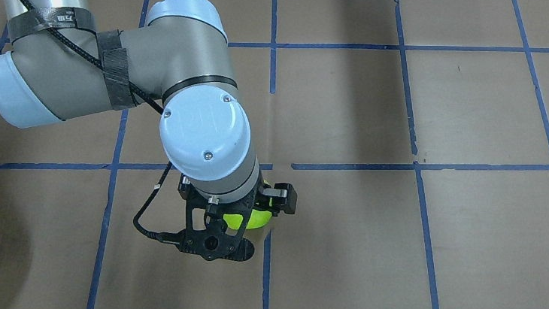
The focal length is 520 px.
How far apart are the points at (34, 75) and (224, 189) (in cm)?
20.8
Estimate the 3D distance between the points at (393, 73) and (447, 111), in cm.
11.8
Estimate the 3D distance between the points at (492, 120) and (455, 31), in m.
0.191
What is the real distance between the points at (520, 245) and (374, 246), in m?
0.227
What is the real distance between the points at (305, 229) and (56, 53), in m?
0.462
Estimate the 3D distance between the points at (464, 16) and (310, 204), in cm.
48.6
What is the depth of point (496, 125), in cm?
90.9
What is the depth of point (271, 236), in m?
0.800
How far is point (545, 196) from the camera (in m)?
0.852
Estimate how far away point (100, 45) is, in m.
0.503
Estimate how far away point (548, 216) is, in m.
0.834
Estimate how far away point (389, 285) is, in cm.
77.1
